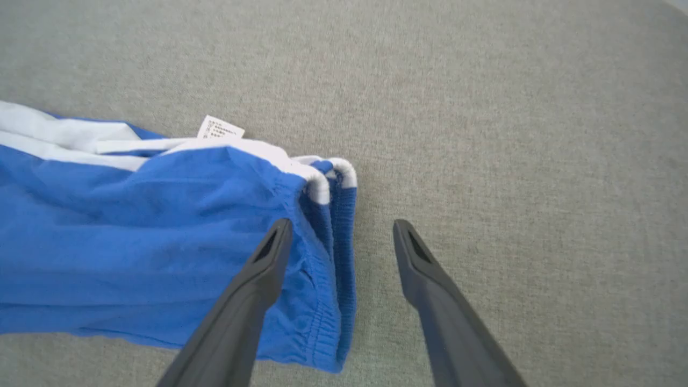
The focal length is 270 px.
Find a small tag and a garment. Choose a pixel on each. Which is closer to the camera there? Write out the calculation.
Small tag: at (216, 128), depth ≈ 17.6 cm
Garment: at (140, 211), depth ≈ 15.4 cm
Comparison: 15.4 < 17.6
Closer: garment
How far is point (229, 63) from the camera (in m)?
0.21
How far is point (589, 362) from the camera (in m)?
0.15
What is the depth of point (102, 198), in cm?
15.3
